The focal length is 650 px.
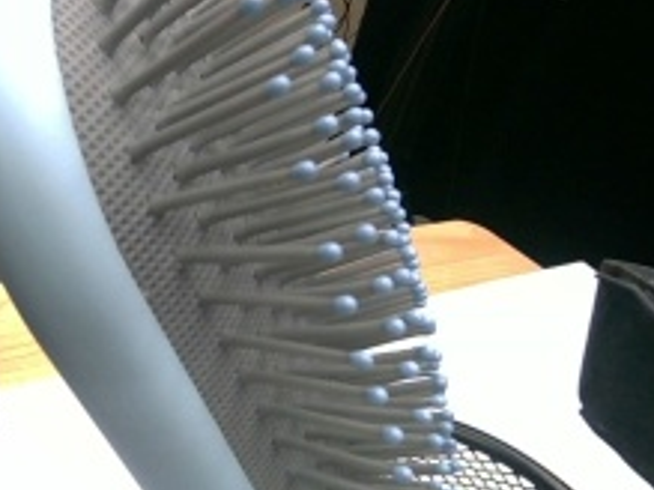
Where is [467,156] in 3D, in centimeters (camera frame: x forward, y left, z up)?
(145.7, -29.2, 18.9)

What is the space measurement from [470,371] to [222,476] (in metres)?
0.322

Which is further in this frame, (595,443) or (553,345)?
(553,345)

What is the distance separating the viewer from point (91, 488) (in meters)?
0.227

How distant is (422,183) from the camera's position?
1474 mm

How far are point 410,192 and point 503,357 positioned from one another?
1.107 metres

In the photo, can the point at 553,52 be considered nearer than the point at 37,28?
No

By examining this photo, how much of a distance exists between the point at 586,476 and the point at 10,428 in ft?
0.868

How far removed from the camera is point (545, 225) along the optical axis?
4.505 feet

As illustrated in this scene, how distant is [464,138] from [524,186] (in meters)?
0.156

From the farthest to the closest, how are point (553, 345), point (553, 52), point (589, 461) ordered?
point (553, 52)
point (553, 345)
point (589, 461)

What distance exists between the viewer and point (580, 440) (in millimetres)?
352

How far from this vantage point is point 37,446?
23.4cm

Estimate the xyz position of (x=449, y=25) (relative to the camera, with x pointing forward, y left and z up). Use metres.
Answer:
(1.307, -0.229, 0.425)

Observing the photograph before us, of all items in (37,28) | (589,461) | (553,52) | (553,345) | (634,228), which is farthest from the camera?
(553,52)

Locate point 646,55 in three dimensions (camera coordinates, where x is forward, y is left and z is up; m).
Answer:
(1.213, -0.538, 0.325)

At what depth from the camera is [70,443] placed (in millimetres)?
240

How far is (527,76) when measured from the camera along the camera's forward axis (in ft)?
4.557

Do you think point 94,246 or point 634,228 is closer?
point 94,246

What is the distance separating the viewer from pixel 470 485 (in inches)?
6.92

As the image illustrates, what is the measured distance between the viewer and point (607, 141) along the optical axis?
126.7 cm

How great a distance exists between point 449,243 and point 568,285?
0.092 meters
